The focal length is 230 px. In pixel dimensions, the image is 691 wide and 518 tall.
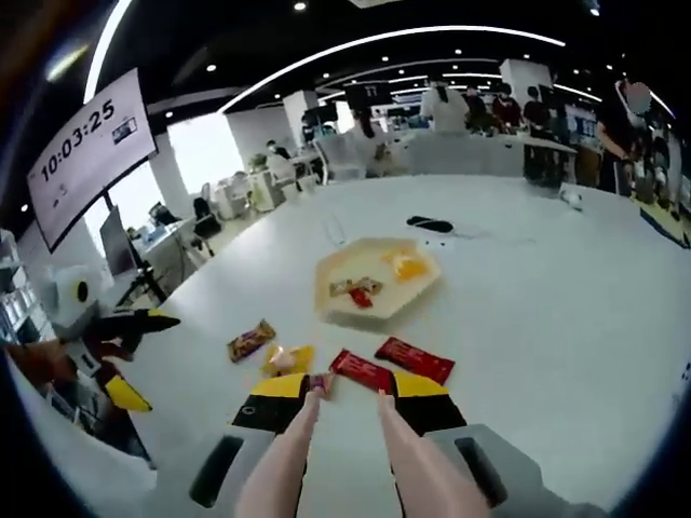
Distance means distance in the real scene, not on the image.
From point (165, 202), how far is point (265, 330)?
16.412 ft

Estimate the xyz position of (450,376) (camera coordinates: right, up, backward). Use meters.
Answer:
(0.116, -0.125, -0.223)

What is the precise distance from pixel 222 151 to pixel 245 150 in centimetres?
65.3

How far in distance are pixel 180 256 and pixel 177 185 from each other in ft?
9.943

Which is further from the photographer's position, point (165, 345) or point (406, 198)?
point (406, 198)

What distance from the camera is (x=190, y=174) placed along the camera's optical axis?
3.827m

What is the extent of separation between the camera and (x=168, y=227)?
6.728 ft

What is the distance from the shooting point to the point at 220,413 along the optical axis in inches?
9.09

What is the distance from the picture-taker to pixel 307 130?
4061 millimetres

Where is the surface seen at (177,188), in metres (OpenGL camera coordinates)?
(-3.658, 1.681, -3.619)

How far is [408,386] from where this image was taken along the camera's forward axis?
8.9 cm

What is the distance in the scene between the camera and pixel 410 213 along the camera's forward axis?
602 mm

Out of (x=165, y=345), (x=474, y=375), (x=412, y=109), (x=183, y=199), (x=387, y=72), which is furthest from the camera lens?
(x=412, y=109)

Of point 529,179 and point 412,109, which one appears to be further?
point 412,109

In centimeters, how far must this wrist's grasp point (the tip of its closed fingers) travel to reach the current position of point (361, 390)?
14.2

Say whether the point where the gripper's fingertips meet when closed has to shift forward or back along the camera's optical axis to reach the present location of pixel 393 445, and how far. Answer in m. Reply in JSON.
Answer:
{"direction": "back", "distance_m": 0.064}

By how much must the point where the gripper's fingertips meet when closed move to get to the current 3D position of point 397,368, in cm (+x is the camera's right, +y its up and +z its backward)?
(4.6, -6.7, -12.5)

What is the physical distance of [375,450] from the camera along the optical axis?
0.570 ft

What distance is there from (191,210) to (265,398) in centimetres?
538.8

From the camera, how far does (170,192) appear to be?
3476 mm

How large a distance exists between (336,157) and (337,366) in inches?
88.23

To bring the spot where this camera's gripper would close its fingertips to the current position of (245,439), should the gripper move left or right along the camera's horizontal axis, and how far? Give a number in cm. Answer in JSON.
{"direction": "left", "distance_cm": 4.2}

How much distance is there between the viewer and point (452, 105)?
5.700 feet

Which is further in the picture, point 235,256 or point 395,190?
point 395,190

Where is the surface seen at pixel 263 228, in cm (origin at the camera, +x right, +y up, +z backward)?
(-31.7, 14.4, -79.4)

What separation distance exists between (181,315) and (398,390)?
0.576 metres

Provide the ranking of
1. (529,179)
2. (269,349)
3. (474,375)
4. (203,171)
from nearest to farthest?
(474,375)
(269,349)
(529,179)
(203,171)
